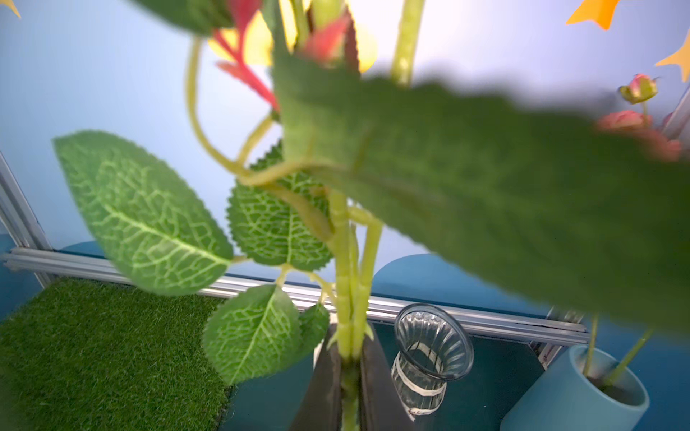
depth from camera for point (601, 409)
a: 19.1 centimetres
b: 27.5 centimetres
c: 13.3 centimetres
b: 27.5 centimetres

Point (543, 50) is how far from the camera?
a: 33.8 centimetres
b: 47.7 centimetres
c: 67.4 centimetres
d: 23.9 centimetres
a: 33.8 centimetres

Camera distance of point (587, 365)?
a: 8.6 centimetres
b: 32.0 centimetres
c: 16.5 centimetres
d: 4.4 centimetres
b: 32.0 centimetres

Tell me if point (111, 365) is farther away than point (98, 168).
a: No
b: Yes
b: Yes

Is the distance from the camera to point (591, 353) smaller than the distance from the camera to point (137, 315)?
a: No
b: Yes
b: Yes

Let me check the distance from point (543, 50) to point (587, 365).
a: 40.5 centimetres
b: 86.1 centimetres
a: 40.5 centimetres

